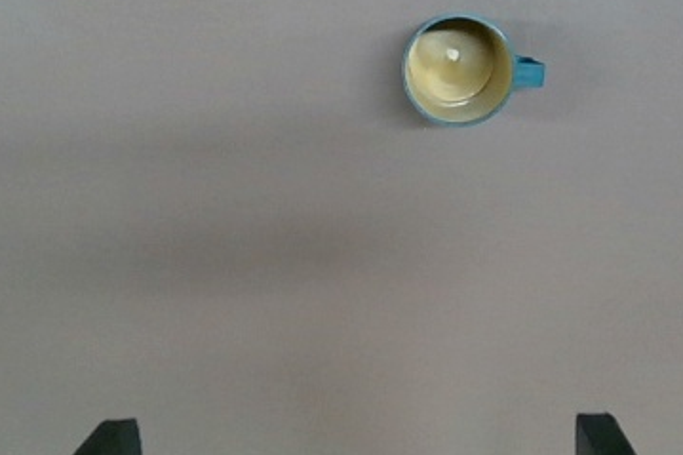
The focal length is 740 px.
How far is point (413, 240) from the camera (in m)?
0.66
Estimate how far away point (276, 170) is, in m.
0.65
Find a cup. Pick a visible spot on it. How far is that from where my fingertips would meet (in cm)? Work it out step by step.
Where the fingertips would meet: at (359, 429), depth ~ 16.4 cm
Cup: at (465, 71), depth ~ 61.5 cm
Forward = object depth - fingertip depth = 61.5 - 16.4 = 45.1 cm
Right of the fingertips ~ 5.8 cm
Down from the fingertips ~ -13.4 cm
Total distance = sqrt(forward**2 + right**2 + down**2) = sqrt(45.1**2 + 5.8**2 + (-13.4)**2) = 47.4 cm
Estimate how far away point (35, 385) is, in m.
0.70
